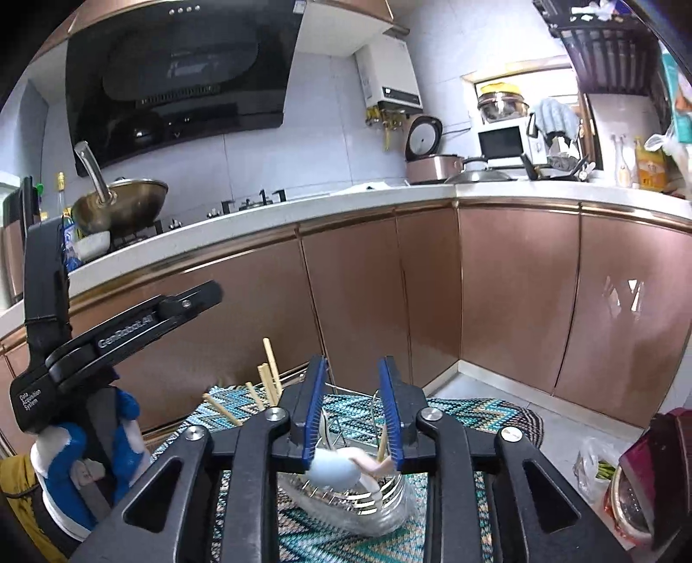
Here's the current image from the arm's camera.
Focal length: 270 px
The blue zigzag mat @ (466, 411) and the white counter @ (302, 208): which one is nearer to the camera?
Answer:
The blue zigzag mat.
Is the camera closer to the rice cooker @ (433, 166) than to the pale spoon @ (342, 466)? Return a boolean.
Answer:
False
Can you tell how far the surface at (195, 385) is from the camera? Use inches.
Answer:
About 19.2 in.
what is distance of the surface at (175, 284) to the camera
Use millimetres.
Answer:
About 431 mm.
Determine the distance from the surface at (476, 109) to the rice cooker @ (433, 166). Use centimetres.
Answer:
About 48.4 cm.
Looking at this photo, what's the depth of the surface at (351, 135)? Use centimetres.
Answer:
About 119.1 cm.
